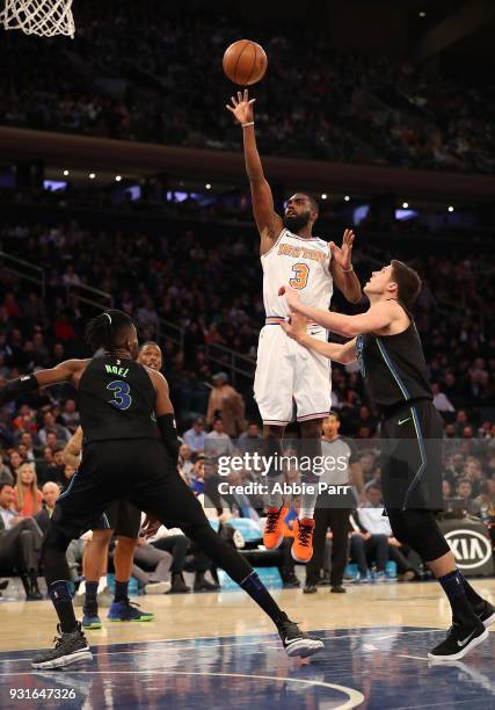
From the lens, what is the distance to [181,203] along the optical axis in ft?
92.5

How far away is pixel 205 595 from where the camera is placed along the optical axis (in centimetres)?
1252

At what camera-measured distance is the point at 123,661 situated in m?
6.99

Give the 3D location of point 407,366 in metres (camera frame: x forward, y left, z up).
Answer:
(6.78, -1.00, -0.07)

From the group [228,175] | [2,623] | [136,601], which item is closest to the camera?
[2,623]

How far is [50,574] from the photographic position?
22.3ft

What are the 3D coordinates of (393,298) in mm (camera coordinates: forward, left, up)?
(7004, -941, 362)

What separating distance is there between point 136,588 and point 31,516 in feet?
5.22

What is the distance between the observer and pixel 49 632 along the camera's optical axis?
8820 millimetres

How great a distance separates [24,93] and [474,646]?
68.1ft

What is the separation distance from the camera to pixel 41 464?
14164mm

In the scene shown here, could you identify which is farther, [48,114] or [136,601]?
[48,114]

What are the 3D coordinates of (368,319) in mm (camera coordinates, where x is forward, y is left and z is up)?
(6645, -737, 216)

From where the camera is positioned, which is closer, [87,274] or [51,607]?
[51,607]

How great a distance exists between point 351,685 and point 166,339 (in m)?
16.6

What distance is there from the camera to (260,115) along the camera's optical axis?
92.8 ft

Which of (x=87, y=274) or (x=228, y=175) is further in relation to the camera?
(x=228, y=175)

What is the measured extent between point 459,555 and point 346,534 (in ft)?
8.95

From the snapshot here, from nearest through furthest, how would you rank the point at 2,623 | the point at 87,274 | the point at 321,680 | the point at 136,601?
the point at 321,680 < the point at 2,623 < the point at 136,601 < the point at 87,274

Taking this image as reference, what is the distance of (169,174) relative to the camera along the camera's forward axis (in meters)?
28.5

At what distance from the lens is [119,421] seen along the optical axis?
6562mm

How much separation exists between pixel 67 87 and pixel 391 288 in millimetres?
20394

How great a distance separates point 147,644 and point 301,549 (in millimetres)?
1351
